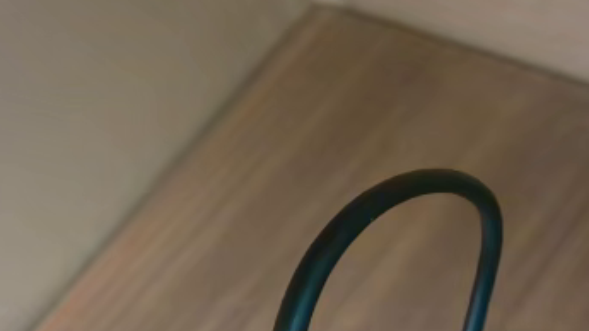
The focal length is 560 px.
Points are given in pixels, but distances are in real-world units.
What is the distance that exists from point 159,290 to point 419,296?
17.4cm

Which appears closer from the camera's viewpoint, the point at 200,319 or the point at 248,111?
the point at 200,319

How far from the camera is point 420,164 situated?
1.171 ft

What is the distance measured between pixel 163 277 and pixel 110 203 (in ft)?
0.237

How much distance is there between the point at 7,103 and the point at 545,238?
1.038 feet

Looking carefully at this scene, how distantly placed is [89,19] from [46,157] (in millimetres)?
93

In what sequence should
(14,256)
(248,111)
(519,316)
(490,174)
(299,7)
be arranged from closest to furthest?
(519,316), (490,174), (14,256), (248,111), (299,7)

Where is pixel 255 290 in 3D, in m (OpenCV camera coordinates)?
(-0.025, 0.079, 0.349)

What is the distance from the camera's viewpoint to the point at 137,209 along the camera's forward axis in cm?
42.0

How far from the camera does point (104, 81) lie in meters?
0.363

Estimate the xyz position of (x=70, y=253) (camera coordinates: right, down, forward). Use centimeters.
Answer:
(-16.3, 6.4, 39.8)

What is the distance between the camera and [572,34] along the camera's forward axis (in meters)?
0.327

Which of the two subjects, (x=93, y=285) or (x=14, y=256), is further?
(x=93, y=285)

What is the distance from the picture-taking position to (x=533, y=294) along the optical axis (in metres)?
0.291

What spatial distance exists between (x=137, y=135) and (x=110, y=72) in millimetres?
55

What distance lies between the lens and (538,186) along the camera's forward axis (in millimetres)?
322

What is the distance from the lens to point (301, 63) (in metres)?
0.442

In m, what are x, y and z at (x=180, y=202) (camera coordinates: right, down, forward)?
(-0.085, 0.027, 0.409)

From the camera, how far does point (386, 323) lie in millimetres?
310

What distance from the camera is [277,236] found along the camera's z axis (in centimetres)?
36.5

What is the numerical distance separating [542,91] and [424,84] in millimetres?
76

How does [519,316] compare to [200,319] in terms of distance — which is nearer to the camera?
[519,316]

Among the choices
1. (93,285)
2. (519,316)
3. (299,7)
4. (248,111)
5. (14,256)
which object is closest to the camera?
(519,316)
